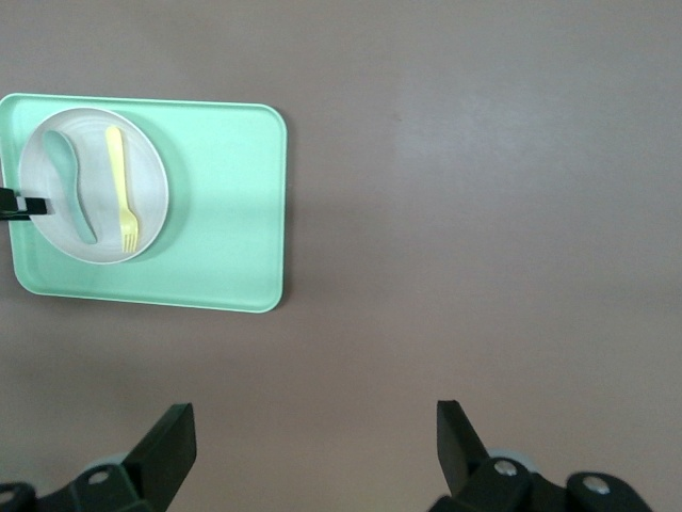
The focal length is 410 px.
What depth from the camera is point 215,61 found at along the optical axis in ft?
1.633

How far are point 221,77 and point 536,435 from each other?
62.6 centimetres

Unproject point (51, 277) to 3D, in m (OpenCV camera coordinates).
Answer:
(-0.411, 0.028, 0.575)

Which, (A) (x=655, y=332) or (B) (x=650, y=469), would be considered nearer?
(A) (x=655, y=332)

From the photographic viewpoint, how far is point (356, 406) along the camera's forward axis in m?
0.578

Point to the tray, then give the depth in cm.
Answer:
[225, 213], 53.5 cm

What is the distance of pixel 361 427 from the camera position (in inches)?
22.98

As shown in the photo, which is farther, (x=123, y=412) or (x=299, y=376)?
(x=123, y=412)

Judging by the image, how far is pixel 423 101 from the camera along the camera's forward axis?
486mm

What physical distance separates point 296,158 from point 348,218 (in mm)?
99

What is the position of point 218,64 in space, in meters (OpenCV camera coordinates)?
(-0.151, -0.235, 0.498)

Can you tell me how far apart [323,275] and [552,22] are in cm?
39.6

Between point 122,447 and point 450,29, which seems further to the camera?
point 122,447

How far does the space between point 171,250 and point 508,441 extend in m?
0.531

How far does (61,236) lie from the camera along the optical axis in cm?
54.5

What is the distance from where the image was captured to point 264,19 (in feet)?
1.584

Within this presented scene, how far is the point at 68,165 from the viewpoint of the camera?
0.523 meters

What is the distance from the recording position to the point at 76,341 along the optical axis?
596 millimetres
